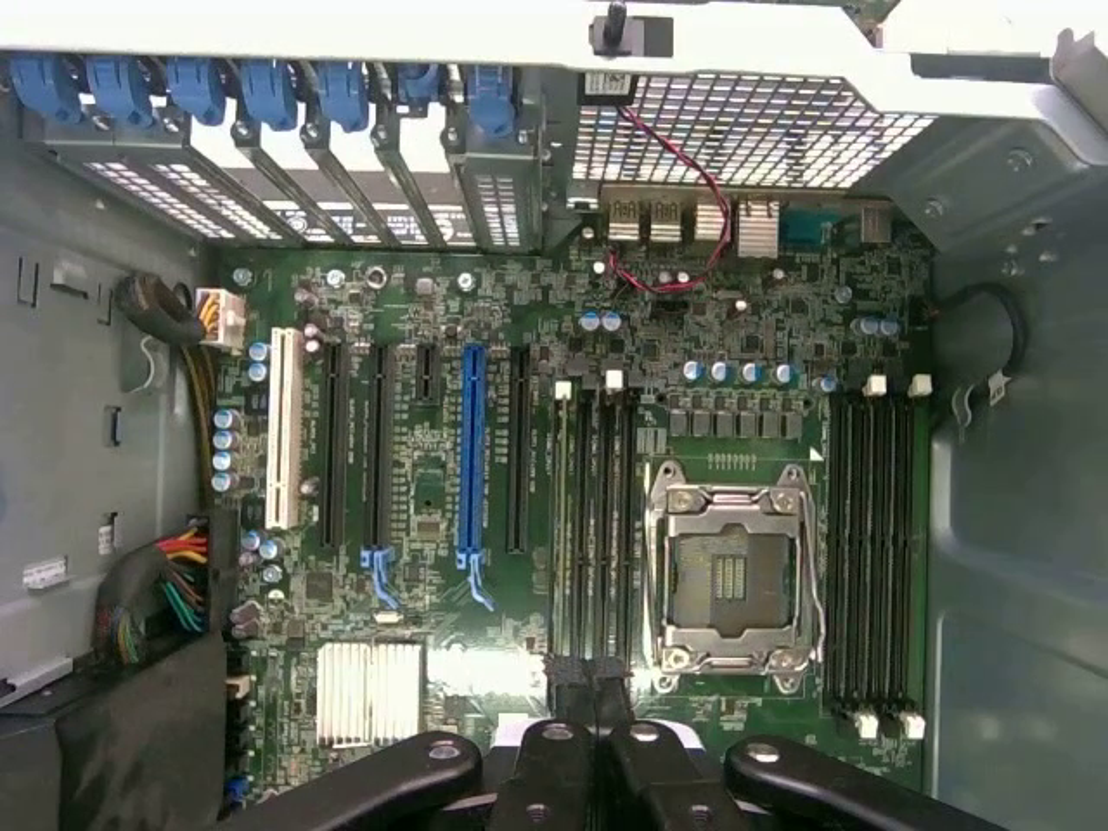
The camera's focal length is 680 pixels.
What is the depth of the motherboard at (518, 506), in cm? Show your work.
Actual size ≈ 31.2 cm
Opposite edges: (240, 511), (925, 499)
Size in pixels = √((925 - 240)² + (511 - 499)²) = 685 px
Depth = focal length · actual size / size in pixels = 680 · 31.2 / 685 = 31.0 cm
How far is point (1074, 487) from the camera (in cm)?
23.3
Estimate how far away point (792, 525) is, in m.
0.305
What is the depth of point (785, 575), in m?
0.310
